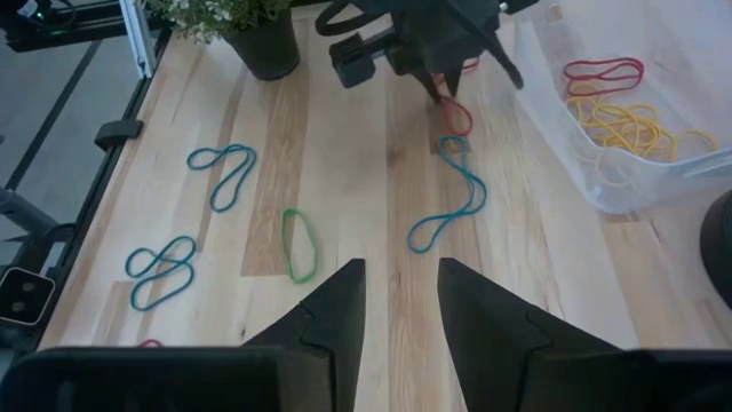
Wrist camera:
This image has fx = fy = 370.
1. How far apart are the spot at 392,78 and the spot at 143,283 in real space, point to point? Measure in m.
0.332 metres.
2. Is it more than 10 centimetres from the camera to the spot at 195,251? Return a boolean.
True
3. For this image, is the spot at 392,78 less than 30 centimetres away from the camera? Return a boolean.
False
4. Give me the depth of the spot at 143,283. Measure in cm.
34.6 centimetres.
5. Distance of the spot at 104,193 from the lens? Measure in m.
0.412 metres.
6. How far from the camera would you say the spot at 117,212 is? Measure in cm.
39.5 centimetres.
